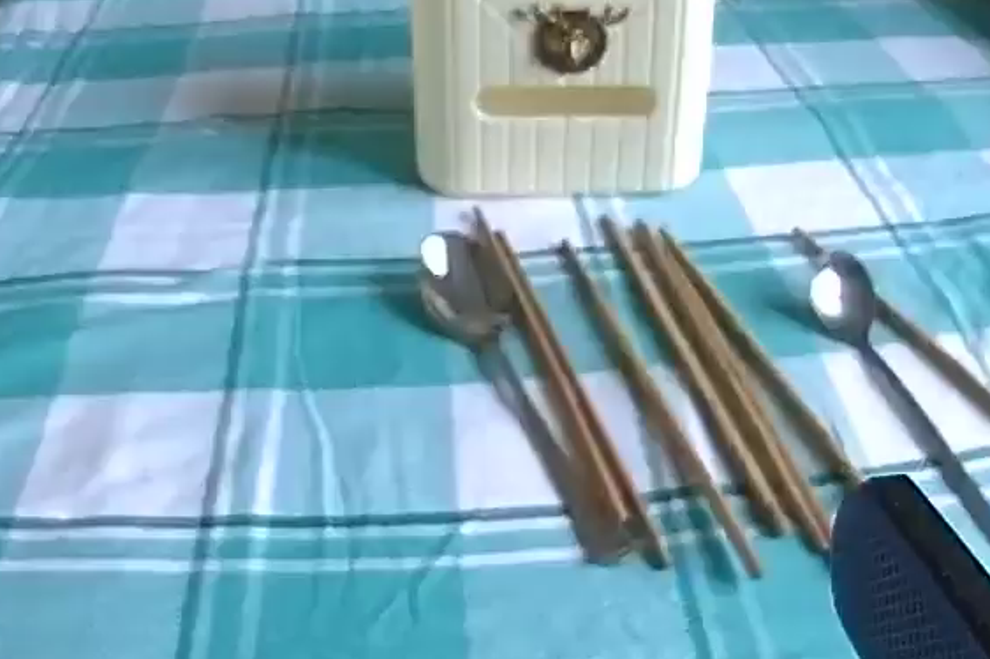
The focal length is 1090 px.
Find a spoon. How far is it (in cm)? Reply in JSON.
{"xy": [842, 298], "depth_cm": 47.4}
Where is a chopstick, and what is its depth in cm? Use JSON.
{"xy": [638, 377], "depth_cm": 45.4}
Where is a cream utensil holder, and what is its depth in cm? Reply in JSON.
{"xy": [559, 36], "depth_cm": 54.8}
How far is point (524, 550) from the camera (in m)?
0.381
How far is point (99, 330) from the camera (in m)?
0.513
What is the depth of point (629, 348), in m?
0.472
